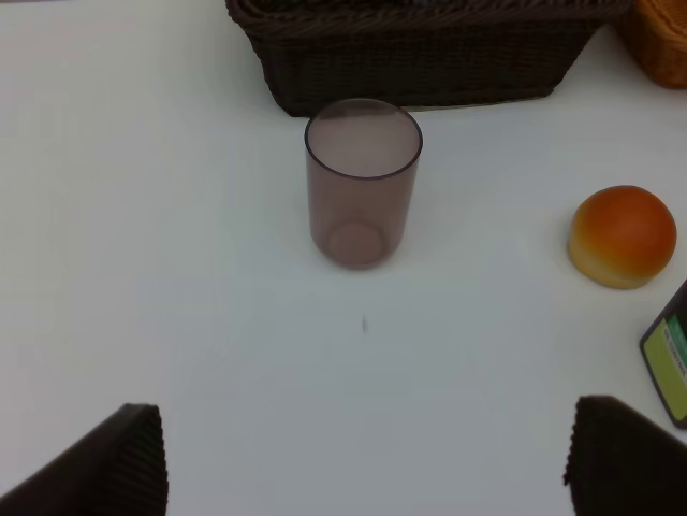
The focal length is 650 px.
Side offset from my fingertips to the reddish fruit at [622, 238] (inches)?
6.5 in right
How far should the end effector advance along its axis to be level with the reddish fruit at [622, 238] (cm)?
27.4 cm
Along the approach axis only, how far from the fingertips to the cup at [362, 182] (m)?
0.239 m
